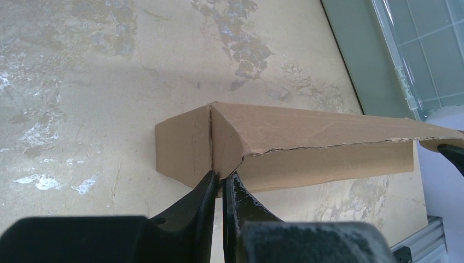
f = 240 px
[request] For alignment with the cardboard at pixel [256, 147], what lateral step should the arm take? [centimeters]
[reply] right 1.8 centimeters
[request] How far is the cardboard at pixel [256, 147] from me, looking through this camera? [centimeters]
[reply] ~11.4 centimeters
